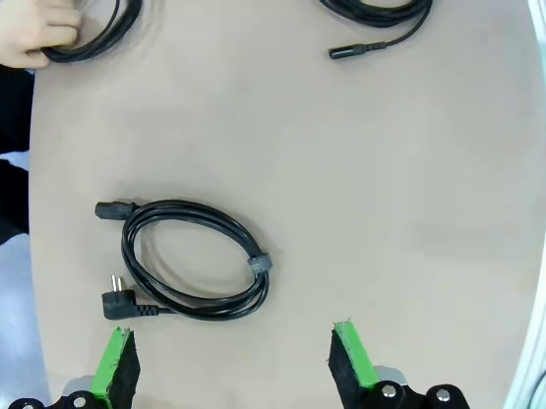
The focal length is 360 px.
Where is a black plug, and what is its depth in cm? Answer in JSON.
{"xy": [120, 305], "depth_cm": 35.3}
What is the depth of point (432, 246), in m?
0.30
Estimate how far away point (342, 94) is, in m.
0.30
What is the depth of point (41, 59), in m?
0.34
